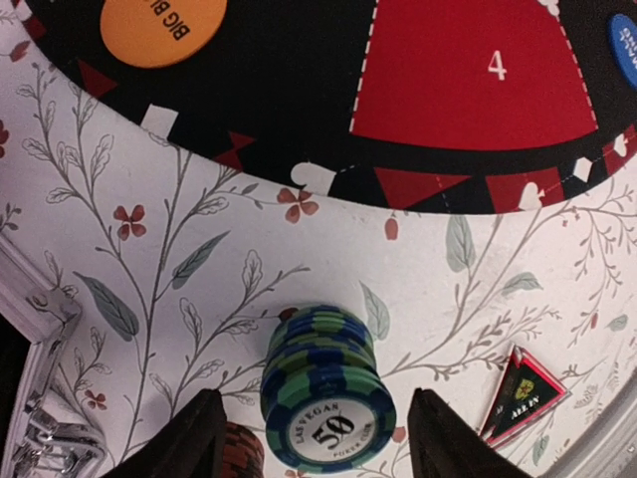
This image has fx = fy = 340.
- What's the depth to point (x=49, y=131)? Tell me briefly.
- Its depth is about 4.0 inches.
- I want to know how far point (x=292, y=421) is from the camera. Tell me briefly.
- It's 3.4 inches away.
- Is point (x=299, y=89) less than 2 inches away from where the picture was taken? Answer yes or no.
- No
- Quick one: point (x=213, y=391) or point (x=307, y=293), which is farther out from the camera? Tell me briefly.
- Point (x=307, y=293) is the farther one.
